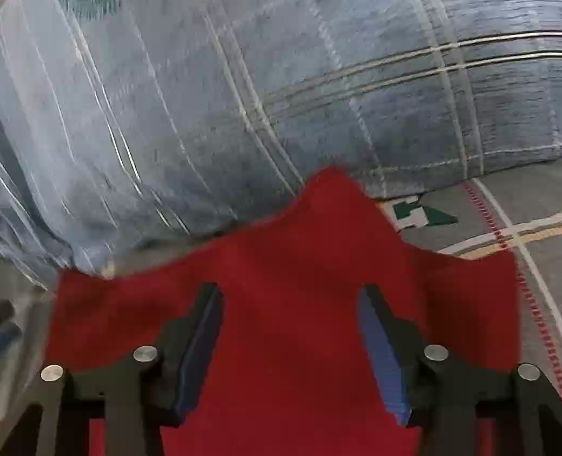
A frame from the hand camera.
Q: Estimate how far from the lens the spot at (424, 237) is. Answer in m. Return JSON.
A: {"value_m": 0.213}
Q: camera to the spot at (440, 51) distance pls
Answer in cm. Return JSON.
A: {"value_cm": 18.4}
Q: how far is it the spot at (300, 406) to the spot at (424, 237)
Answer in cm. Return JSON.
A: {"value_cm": 13.7}
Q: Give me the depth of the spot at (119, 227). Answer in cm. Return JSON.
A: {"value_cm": 36.7}
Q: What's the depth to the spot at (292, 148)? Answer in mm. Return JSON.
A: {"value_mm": 261}
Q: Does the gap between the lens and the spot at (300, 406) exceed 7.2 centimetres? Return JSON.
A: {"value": true}
